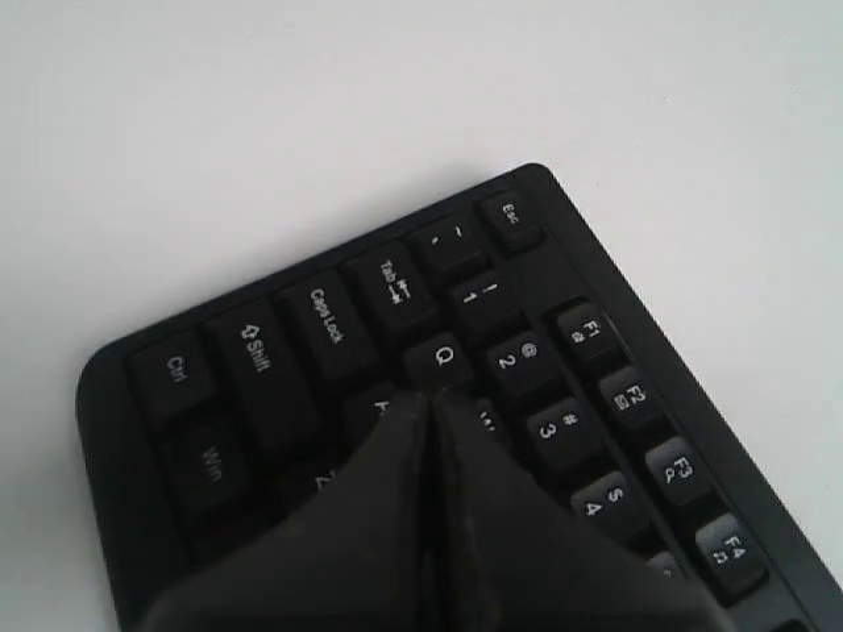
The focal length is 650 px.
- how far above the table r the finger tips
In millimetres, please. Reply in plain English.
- The fingertips are 51 millimeters off the table.
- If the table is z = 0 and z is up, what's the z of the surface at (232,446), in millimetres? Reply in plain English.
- Measured up from the table, the surface at (232,446) is at 18 millimeters.
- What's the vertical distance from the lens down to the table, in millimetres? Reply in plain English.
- The camera is 173 millimeters above the table.
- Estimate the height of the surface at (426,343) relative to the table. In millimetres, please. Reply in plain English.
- Relative to the table, the height of the surface at (426,343) is 20 millimeters.
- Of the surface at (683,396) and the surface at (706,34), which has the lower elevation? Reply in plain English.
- Of the surface at (683,396) and the surface at (706,34), the surface at (706,34) is lower.
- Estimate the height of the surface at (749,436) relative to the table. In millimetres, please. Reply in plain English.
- Measured up from the table, the surface at (749,436) is at 0 millimeters.
